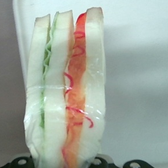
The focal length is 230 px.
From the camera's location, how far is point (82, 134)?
0.128 metres

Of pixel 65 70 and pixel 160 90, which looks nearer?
pixel 65 70

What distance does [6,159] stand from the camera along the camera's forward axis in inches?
12.13

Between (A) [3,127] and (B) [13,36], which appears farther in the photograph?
(A) [3,127]

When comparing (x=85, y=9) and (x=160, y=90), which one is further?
(x=160, y=90)

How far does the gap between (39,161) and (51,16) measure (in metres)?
0.180

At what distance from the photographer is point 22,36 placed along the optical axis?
256 millimetres

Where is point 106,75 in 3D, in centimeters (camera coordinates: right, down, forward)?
(2.7, -1.0, 27.2)

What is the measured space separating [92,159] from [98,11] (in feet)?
0.343

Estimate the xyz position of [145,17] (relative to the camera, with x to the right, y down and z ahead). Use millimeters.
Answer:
(70, -76, 252)

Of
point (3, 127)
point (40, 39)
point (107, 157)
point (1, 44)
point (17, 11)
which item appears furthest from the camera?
point (3, 127)

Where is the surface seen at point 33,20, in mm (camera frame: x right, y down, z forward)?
(-58, -73, 255)

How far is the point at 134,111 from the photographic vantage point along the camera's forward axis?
285 mm

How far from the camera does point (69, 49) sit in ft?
0.488

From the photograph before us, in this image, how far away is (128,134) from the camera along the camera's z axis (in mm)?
293

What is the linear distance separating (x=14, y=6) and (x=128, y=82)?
0.158 m

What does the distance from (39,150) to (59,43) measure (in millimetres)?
69

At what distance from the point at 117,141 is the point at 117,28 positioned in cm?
14.4

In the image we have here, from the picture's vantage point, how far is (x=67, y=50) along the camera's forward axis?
14.8cm

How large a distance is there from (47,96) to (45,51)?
1.32 inches

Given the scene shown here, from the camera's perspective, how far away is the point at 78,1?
248mm

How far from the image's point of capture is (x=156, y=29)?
0.256m

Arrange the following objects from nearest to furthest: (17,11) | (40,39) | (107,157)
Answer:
(107,157)
(40,39)
(17,11)
